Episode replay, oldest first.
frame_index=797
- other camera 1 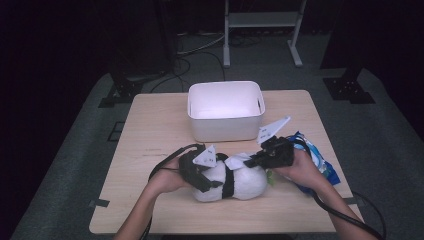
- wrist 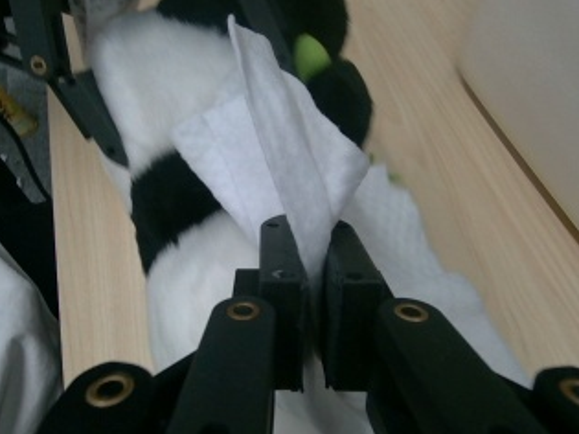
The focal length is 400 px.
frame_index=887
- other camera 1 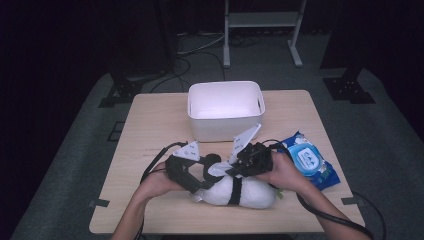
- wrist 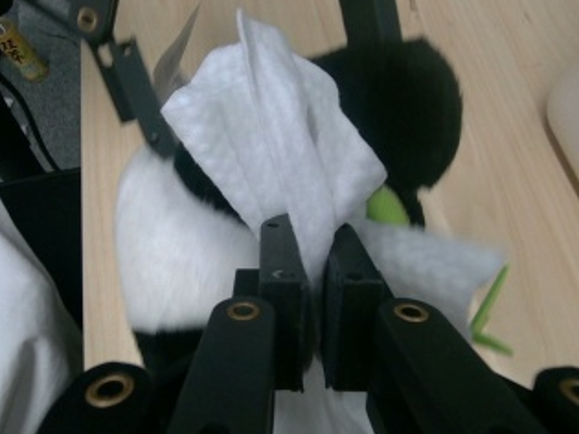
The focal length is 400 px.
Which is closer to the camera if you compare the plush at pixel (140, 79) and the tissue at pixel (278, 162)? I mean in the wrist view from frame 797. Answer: The tissue, I think.
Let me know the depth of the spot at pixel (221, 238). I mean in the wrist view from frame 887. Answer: 124 mm.
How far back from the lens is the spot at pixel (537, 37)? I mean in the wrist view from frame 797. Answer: The depth is 220 mm.
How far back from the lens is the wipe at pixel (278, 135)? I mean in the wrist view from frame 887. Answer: Approximately 96 mm.
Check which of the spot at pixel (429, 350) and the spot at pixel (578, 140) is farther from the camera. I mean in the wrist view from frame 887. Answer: Looks like the spot at pixel (578, 140).
